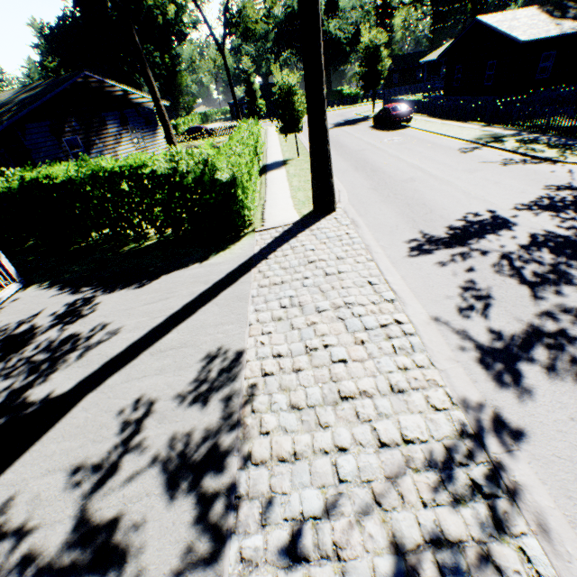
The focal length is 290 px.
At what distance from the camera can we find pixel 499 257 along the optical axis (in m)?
6.92

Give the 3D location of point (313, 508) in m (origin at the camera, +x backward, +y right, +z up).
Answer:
(-3.31, 0.28, -2.53)

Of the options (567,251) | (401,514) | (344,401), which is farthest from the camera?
(567,251)

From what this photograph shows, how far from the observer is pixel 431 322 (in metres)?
5.48

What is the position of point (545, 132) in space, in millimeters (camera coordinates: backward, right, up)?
(-15719, 14024, 8473)

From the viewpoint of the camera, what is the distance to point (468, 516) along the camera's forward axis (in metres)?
3.07

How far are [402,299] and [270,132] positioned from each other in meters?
35.3

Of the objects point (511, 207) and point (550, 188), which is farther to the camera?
point (550, 188)

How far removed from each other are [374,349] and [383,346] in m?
0.18

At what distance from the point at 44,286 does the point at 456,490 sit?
457 inches

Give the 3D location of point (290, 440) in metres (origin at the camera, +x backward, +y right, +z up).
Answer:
(-4.01, 0.03, -2.11)

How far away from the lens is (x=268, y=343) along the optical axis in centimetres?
565

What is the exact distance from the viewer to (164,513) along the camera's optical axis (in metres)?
3.53

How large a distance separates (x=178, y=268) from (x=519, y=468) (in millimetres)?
8658

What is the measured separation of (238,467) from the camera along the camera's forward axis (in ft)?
12.6

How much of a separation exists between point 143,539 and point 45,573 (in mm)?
1072

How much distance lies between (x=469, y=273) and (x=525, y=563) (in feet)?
17.0

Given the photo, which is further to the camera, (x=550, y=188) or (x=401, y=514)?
(x=550, y=188)

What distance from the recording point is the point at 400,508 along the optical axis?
3.19 meters

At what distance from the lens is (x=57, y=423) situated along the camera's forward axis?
484 cm

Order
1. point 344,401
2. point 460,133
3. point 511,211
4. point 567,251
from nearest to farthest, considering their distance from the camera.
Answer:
1. point 344,401
2. point 567,251
3. point 511,211
4. point 460,133

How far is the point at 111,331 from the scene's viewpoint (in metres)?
6.73

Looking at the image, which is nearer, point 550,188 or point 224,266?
point 224,266
